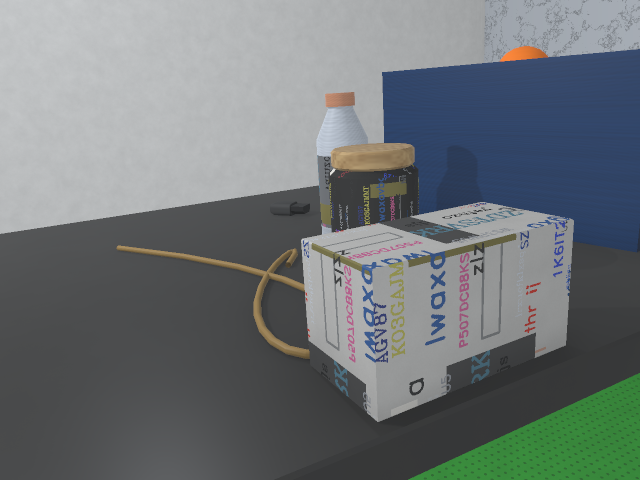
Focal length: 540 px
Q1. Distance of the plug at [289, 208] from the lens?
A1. 69.3cm

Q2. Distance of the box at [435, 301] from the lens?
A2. 26.0cm

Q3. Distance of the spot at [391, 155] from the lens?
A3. 42.0cm

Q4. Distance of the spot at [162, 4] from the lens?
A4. 271.7cm

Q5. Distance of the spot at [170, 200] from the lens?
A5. 293.8cm

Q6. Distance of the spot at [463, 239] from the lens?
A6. 27.4cm

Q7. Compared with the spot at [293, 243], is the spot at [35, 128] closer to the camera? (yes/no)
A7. no

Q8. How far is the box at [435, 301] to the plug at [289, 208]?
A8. 44.9cm

